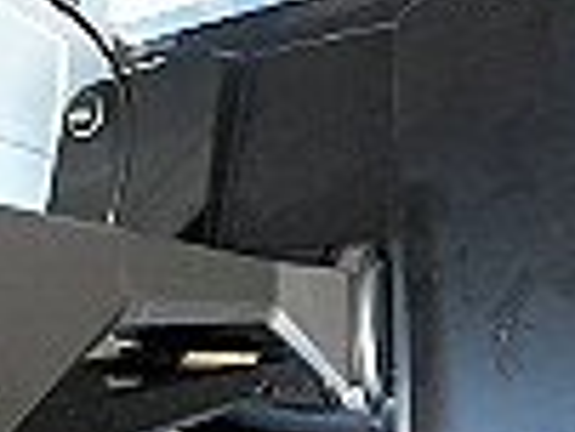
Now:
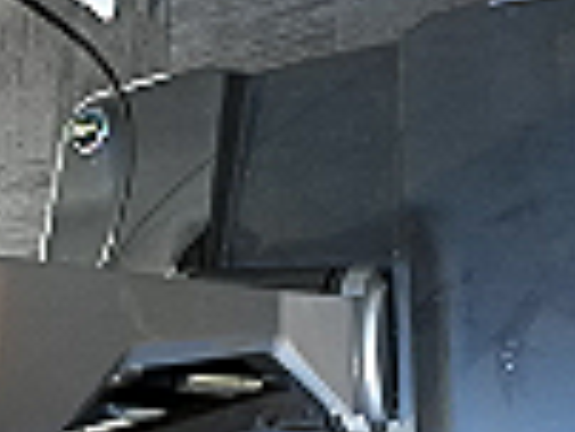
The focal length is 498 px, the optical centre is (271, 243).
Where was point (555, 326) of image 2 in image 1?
[548, 302]
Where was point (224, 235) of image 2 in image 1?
[223, 217]
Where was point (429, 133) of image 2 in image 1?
[425, 112]
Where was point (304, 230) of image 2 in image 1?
[301, 211]
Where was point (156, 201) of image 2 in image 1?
[154, 183]
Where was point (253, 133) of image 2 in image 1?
[249, 116]
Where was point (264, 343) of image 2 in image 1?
[259, 312]
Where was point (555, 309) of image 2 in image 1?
[549, 285]
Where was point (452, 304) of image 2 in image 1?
[447, 281]
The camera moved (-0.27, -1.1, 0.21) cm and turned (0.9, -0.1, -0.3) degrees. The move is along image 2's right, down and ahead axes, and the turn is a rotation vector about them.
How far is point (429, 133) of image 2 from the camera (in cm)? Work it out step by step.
Same point in image 1: (425, 112)
Lens distortion: small
Corrected for the turn = (425, 112) rotated by (-0.9, 0.1, 0.3) degrees = (426, 121)
Shift in y = 121 - 133 = -12 px
Pixels from centre = 121 - 243 = -122 px
Depth = (focal length * move down - pixels from centre * move ahead) / shift = (498 * (-1.1) - (-122) * 0.21) / (-12) = (-547.8 - (-25.62)) / (-12) = -522.18 / (-12) = 43.5 cm
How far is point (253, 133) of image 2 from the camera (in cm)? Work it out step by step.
Same point in image 1: (249, 116)
Lens distortion: small
Corrected for the turn = (249, 116) rotated by (-0.9, 0.1, 0.3) degrees = (251, 124)
Shift in y = 124 - 133 = -9 px, too small to triangulate
Estimated depth ~ 55.1 cm
